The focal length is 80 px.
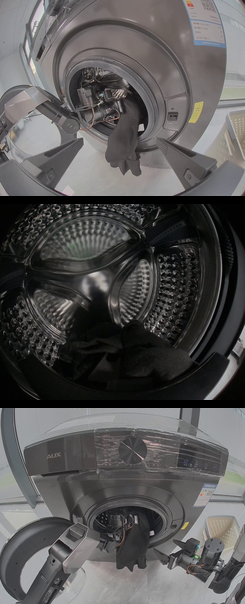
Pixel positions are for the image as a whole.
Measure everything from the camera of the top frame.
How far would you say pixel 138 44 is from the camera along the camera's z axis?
4.07 inches

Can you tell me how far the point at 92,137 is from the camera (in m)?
0.38

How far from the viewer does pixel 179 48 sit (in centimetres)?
8.3

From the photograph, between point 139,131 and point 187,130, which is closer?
point 187,130

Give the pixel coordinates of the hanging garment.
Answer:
[124,143]

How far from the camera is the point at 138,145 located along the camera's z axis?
0.27m

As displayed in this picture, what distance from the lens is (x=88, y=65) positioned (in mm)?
154

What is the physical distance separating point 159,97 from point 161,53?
0.259ft

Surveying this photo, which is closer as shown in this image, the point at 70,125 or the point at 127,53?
the point at 127,53

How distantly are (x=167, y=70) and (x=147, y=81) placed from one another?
0.04m

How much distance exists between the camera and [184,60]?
0.291 feet

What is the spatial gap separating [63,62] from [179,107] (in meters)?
0.31

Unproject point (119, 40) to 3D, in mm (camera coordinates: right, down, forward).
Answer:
(-4, -93, 110)

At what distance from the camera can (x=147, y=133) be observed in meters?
0.21

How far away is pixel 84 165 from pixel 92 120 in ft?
1.81

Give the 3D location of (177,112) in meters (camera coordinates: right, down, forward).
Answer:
(0.114, 0.030, 0.141)

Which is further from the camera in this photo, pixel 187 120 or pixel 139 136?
pixel 139 136

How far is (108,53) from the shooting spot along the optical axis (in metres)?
0.13
